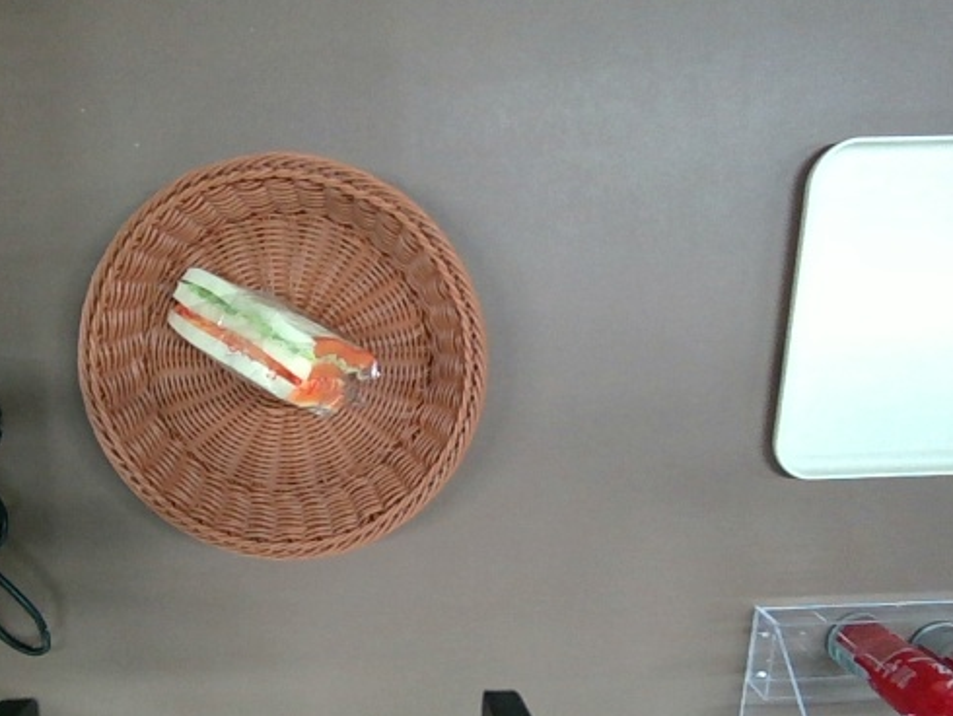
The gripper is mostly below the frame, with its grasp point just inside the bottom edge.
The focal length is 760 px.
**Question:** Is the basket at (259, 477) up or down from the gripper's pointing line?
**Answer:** Down.

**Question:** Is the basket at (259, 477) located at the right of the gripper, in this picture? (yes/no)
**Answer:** No.

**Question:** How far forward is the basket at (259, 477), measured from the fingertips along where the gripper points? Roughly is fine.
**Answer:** 438mm.

